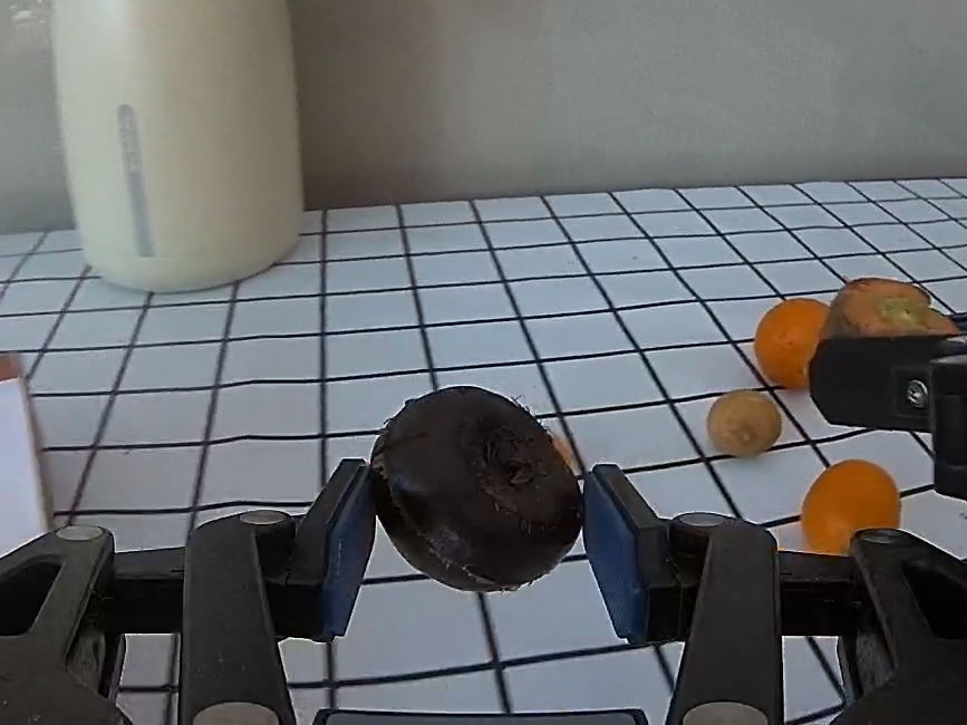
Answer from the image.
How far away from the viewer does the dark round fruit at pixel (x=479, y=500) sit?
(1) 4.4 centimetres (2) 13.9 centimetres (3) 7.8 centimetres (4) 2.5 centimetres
(2) 13.9 centimetres
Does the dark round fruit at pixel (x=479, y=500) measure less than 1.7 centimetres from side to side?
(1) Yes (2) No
(2) No
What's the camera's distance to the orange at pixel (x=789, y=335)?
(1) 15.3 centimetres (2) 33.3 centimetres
(2) 33.3 centimetres
